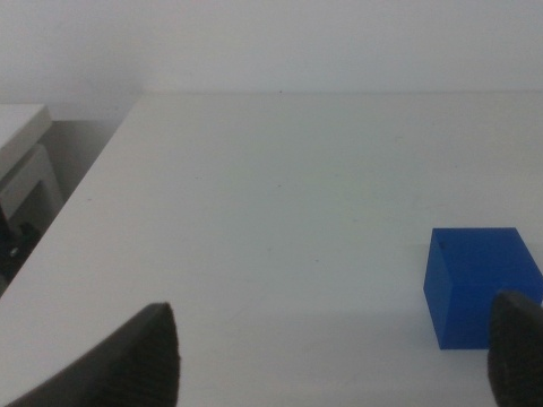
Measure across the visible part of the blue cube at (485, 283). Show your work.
Real span ≈ 6.9 cm
Opposite edges: (485, 227), (485, 348)
Span in the image = 348 - 227 = 121 px
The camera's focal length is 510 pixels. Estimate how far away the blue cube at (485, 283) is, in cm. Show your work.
Distance = focal length · real span / span in the image = 510 · 6.9 / 121 = 29.1 cm
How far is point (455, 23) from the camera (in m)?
0.574
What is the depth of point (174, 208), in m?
0.416
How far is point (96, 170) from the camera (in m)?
0.472
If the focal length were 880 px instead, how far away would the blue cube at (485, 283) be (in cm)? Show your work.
Distance = focal length · real span / span in the image = 880 · 6.9 / 121 = 50.2 cm
